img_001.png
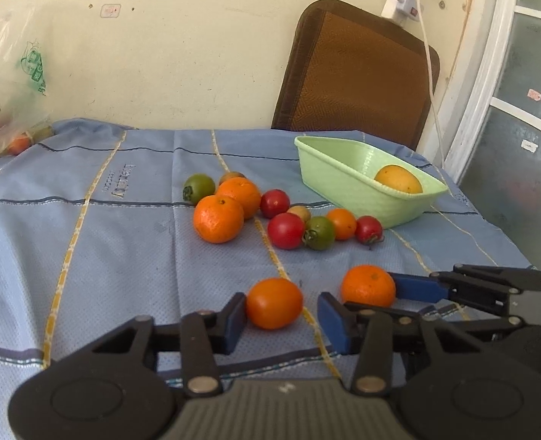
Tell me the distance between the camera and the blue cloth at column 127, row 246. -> 19.0 centimetres
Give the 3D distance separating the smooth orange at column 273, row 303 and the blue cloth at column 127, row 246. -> 12.0 centimetres
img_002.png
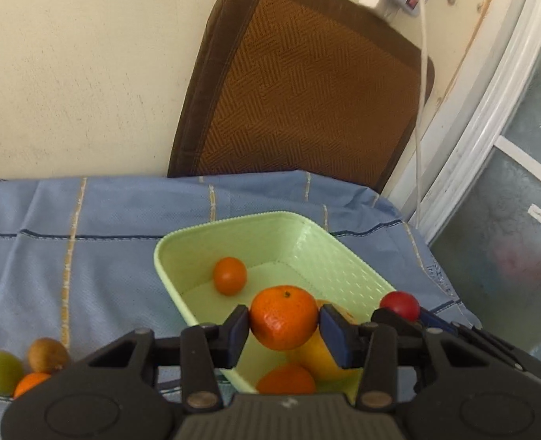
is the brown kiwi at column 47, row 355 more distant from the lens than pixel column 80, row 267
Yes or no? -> No
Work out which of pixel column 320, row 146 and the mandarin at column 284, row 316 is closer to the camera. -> The mandarin at column 284, row 316
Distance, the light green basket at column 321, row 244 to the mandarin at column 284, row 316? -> 16.1 centimetres
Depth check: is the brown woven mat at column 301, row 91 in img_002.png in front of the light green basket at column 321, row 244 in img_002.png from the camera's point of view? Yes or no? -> No
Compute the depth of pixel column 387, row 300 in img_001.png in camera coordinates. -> 17.0 centimetres
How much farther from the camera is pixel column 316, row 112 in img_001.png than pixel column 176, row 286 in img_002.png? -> 28.7 centimetres
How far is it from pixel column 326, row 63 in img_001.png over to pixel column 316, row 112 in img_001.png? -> 9.8 centimetres
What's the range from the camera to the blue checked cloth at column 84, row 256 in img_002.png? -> 22.7 centimetres
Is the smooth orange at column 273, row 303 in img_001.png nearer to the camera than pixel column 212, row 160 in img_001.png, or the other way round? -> The smooth orange at column 273, row 303 in img_001.png
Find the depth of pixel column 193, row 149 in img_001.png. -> 40.4 centimetres
